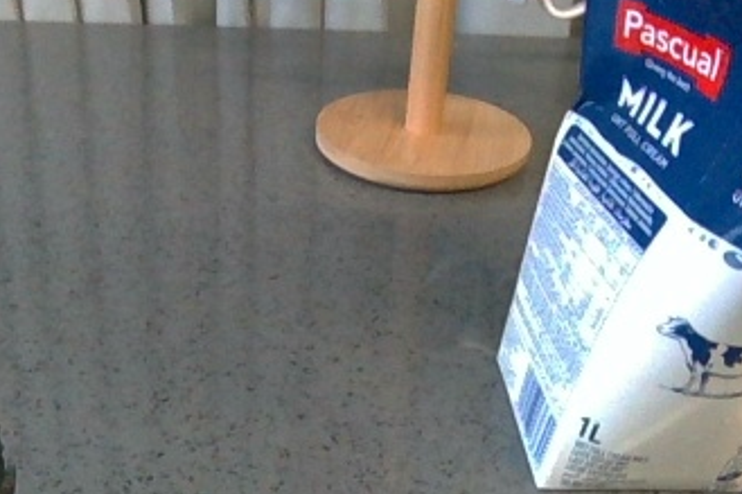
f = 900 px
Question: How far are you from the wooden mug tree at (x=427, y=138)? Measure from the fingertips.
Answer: approx. 17.3 in

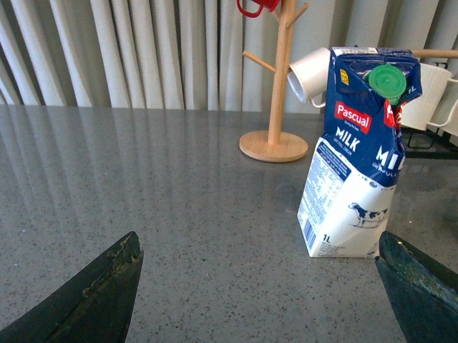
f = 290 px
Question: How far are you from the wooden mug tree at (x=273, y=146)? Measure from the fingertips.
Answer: approx. 17.2 in

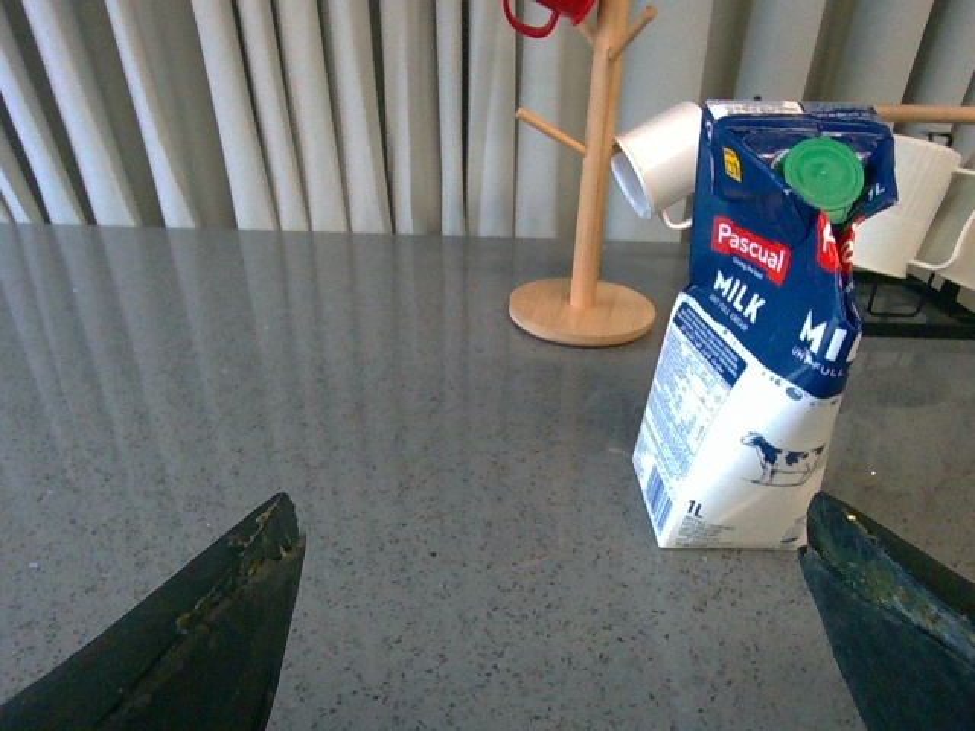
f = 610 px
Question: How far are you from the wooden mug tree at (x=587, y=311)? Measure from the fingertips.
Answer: approx. 17.2 in

